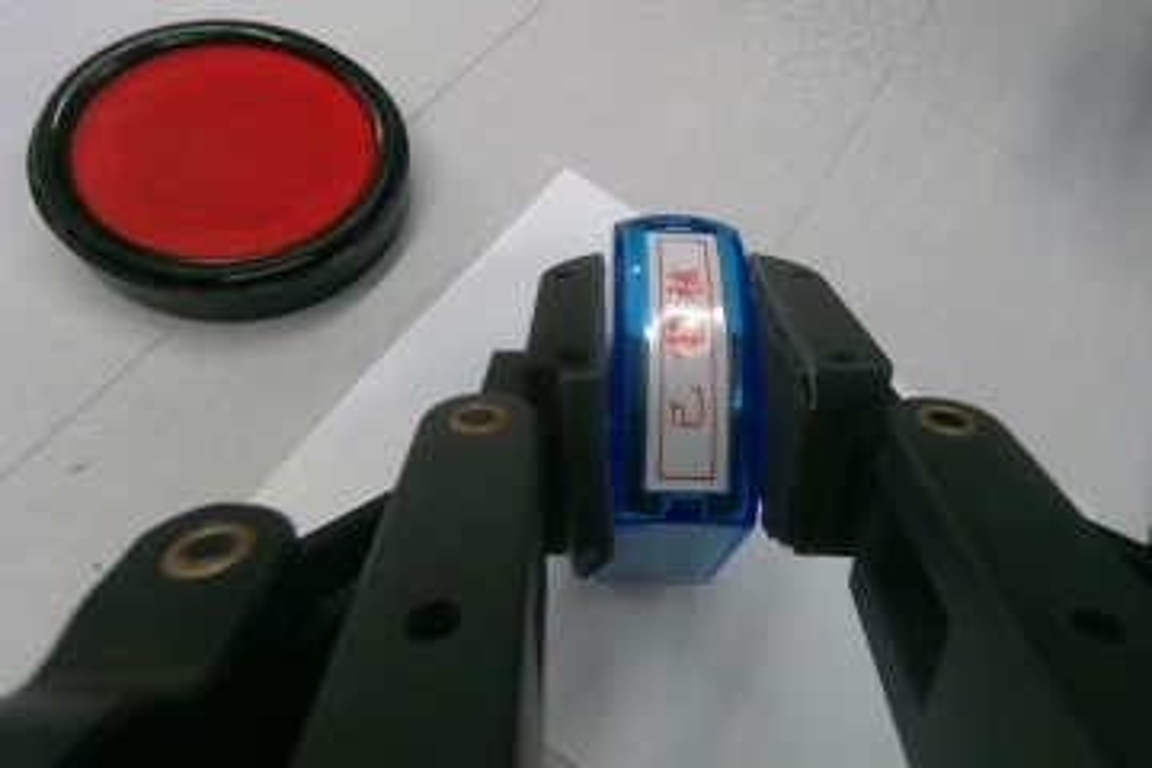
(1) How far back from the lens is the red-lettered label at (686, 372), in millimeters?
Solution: About 90 millimeters from the camera.
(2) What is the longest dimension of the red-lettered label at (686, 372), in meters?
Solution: It comes to about 0.035 meters.
